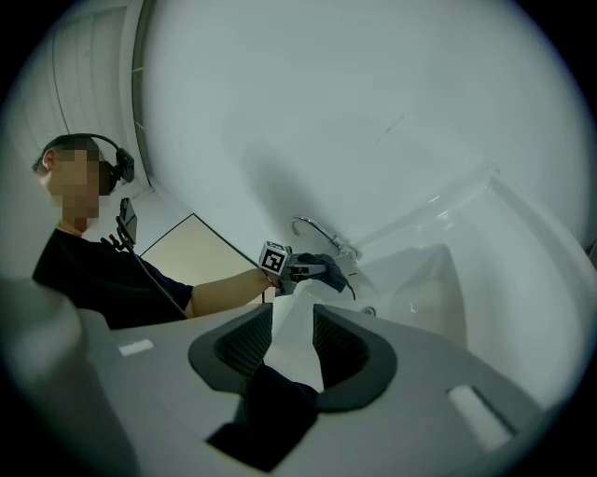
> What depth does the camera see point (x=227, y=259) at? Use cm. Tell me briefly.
From the lens, point (x=227, y=259) is about 111.0 cm away.
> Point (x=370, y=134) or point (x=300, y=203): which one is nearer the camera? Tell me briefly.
Of point (x=370, y=134) and point (x=300, y=203), the lower depth value goes to point (x=370, y=134).
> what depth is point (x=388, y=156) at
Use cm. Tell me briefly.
Relative to the camera, point (x=388, y=156) sits at a depth of 29.6 cm.
